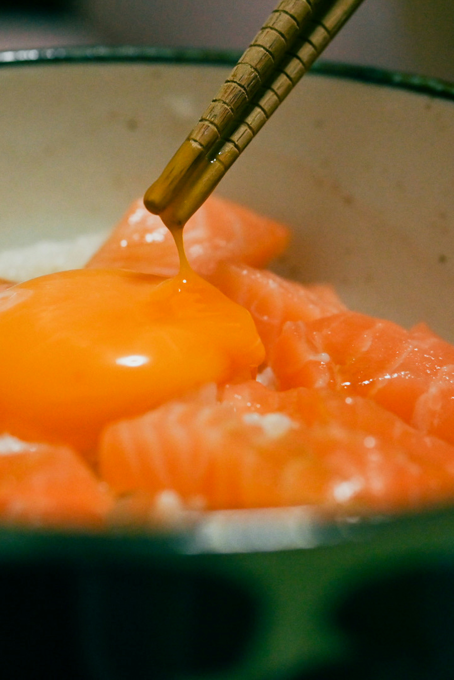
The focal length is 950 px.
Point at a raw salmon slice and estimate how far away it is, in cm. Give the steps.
Pixel: (200, 239)
Edges: (91, 258), (288, 232)
Span in pixels = √((288 - 91)² + (258 - 232)²) = 199 px
True span ≈ 3.1 cm
Depth = focal length × true span / span in pixels = 950 × 3.1 / 199 = 14.8 cm
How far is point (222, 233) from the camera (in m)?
0.149
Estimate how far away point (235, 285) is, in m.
0.135
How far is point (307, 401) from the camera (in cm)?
11.1
